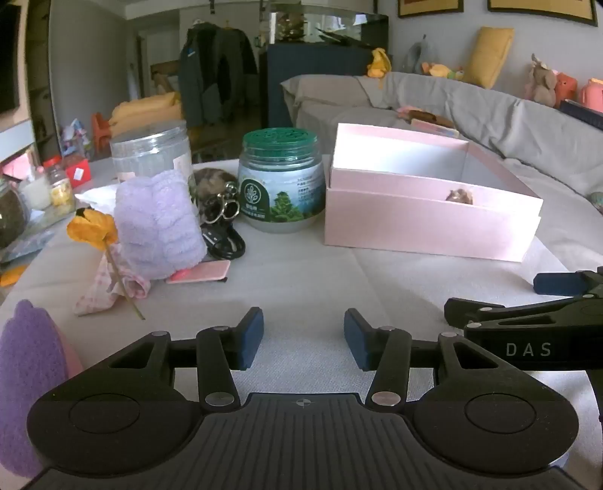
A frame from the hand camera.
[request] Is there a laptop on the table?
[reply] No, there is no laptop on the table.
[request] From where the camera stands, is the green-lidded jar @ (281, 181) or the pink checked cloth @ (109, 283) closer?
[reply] pink checked cloth
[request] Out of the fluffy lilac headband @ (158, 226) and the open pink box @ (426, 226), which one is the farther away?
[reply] open pink box
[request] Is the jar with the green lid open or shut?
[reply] The jar is shut, with its green lid on.
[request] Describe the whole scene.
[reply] A black gripper reaches over a table with a pale cover in a living room. On the table are jars, a pink box, an orange flower and some purple fuzzy items. Behind it are a covered sofa with soft toys and cushions, a fish tank and some hanging dark clothes.
